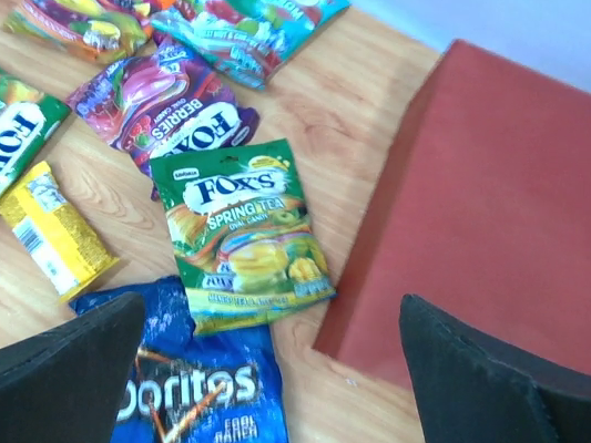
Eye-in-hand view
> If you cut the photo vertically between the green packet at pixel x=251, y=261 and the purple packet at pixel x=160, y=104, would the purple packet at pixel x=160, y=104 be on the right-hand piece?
no
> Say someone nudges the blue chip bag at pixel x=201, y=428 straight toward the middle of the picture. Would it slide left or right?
right
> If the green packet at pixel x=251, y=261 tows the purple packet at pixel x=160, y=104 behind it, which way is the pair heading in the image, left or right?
right
